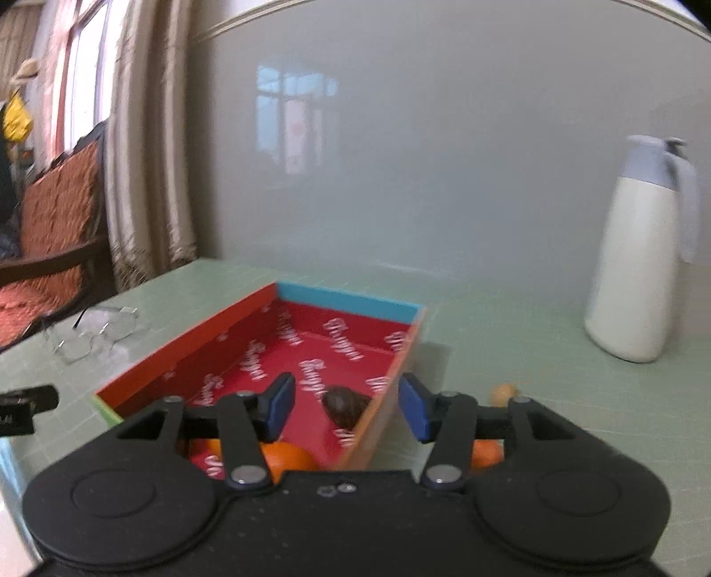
Q: The dark fruit @ (344, 406) or the orange fruit @ (486, 452): which one is farther away from the camera?
A: the dark fruit
Q: Need the camera-distance difference: the point at (592, 284) minus the point at (630, 304). Give it in cm.
A: roughly 12.0 centimeters
Q: how far the orange fruit @ (486, 452) from the dark fruit @ (344, 406)
Give it in cm.
A: roughly 10.5 centimeters
Q: What depth does the camera see the point at (580, 171) at, in cm?
A: roughly 35.9 centimeters
Q: For this image, is the camera closer to the point at (334, 269) or not, when compared with the point at (433, 44)? (yes/no)
A: no
Q: What is the depth value of the point at (527, 240), in cm?
A: roughly 43.4 centimeters
